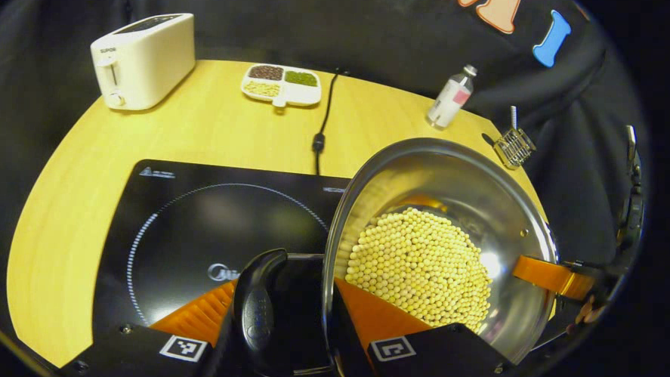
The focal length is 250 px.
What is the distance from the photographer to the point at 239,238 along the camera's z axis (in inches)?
7.51

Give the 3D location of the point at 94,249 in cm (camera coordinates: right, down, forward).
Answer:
(-25.1, 8.1, 15.3)

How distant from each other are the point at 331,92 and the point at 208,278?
17.30 inches

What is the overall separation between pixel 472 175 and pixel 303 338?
0.691 ft

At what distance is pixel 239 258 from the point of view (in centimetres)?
18.1

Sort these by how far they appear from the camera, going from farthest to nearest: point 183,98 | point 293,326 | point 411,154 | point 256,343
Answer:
point 183,98 → point 411,154 → point 293,326 → point 256,343

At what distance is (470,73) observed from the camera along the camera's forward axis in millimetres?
392

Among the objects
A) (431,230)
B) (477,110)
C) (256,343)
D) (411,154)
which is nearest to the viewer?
(256,343)

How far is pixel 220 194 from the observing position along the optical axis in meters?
0.209

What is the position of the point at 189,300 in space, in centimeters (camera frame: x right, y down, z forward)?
(-10.9, 10.3, 14.6)

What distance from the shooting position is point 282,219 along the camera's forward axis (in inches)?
8.37

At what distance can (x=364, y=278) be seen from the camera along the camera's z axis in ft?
0.561

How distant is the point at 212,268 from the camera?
168mm

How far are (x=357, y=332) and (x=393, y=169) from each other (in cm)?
12.8

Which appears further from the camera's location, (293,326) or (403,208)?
(403,208)

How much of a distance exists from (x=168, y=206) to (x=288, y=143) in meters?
0.200

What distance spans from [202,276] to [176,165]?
0.441 ft

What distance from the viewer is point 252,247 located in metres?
0.190

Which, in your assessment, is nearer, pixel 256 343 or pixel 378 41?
pixel 256 343

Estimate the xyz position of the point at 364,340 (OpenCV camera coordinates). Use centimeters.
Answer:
(1.5, 6.7, 7.7)

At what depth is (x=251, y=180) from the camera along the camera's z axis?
22.6 cm

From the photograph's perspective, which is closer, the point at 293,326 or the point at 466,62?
the point at 293,326

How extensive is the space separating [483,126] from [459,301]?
0.658 meters
